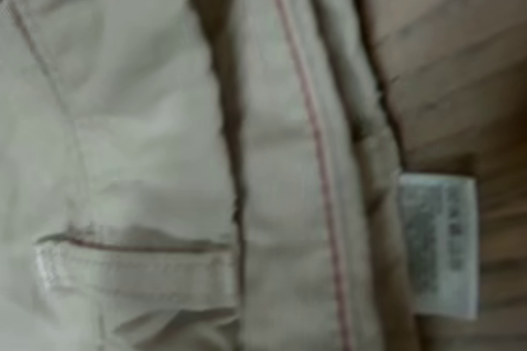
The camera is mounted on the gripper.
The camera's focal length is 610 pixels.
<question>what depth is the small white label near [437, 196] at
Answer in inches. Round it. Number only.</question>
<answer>6</answer>
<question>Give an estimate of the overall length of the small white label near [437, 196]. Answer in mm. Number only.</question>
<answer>35</answer>
